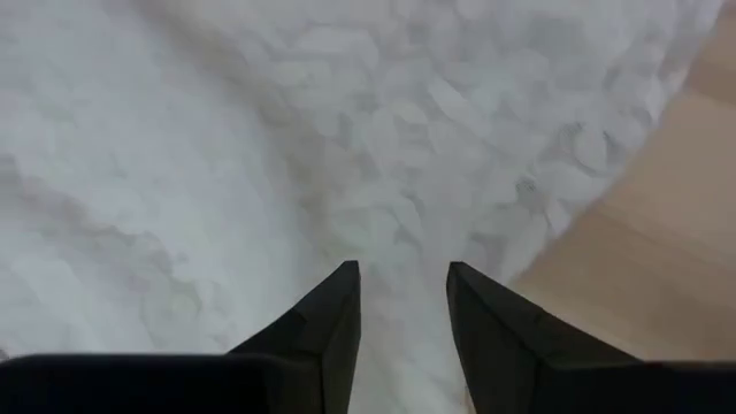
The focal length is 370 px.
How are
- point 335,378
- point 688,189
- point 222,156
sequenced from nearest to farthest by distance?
point 335,378
point 688,189
point 222,156

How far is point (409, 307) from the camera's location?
17.3 cm

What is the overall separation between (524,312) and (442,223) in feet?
0.30

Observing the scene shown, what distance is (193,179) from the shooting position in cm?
19.0

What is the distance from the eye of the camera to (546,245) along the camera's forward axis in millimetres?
153

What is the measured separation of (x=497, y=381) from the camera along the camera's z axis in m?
0.07

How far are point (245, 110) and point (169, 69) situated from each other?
0.05 metres

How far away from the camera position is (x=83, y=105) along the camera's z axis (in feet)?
0.66

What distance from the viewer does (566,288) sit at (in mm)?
152

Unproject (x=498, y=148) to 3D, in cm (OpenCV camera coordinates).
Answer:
(5.2, -2.5, 15.3)

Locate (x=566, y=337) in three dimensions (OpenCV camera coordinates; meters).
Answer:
(0.033, 0.022, 0.063)

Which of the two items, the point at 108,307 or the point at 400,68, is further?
the point at 108,307

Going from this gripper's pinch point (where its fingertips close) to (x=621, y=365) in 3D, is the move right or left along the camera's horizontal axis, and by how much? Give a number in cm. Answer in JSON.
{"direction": "right", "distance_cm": 1.9}

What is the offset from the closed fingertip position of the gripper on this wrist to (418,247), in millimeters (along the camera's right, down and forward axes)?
(10, -1, 58)

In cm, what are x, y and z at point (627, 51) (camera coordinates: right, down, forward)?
(9.4, -5.8, 13.6)

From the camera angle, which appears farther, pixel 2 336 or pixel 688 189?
pixel 2 336

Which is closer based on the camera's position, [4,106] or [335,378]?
[335,378]

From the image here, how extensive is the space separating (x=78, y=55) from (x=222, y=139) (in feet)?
0.32

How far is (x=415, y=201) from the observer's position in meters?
0.17

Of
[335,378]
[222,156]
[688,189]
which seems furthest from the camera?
[222,156]

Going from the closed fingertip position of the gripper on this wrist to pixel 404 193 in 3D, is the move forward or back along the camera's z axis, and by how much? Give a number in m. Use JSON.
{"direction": "forward", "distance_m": 0.056}

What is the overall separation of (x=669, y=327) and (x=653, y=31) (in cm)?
11.1

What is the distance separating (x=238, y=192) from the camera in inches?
7.29

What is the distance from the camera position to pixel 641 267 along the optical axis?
144 millimetres

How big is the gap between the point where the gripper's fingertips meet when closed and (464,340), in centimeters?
2.6

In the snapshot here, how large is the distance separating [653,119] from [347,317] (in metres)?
0.14

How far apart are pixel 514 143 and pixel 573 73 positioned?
0.03 m
